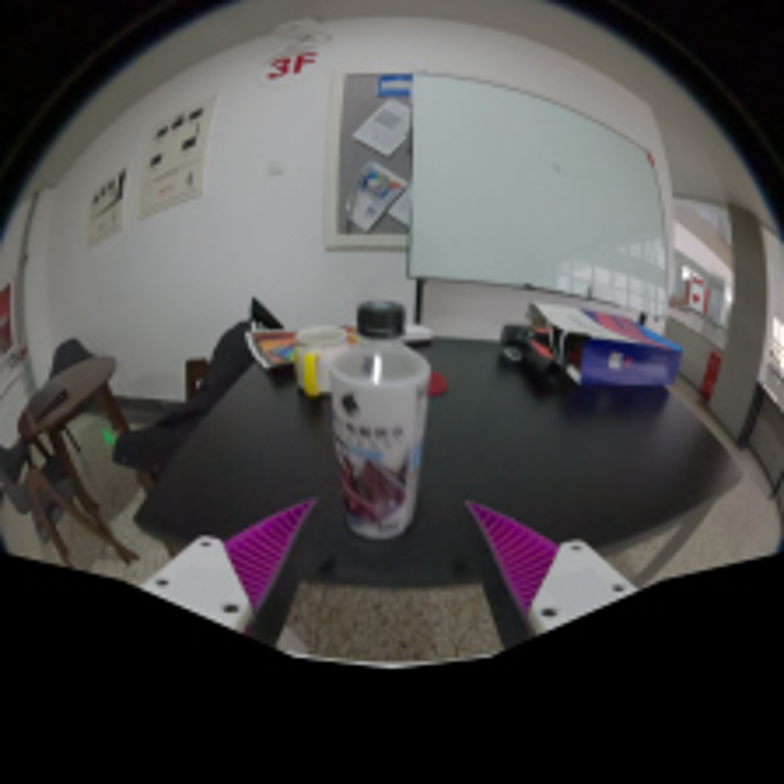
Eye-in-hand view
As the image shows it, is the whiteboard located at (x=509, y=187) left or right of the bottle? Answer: Right.
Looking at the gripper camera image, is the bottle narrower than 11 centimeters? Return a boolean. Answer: True
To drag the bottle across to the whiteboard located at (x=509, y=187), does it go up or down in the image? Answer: Up.
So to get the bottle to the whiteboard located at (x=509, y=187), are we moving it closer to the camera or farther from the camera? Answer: Farther.
